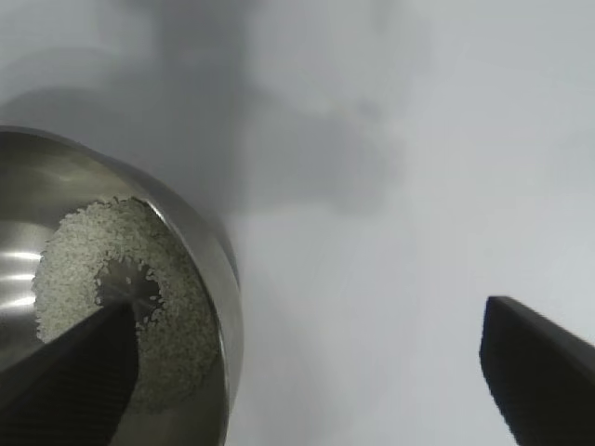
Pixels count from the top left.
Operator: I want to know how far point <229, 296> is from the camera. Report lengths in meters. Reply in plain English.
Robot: I'd estimate 0.211 m.
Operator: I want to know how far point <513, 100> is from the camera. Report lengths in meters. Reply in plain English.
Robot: I'd estimate 0.245 m.
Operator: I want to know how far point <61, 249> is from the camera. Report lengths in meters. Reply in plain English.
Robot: I'd estimate 0.296 m.
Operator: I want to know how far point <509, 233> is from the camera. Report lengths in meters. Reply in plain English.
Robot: I'd estimate 0.248 m.
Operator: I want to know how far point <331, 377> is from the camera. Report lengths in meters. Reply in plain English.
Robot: I'd estimate 0.271 m.
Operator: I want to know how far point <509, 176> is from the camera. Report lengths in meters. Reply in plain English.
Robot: I'd estimate 0.246 m.
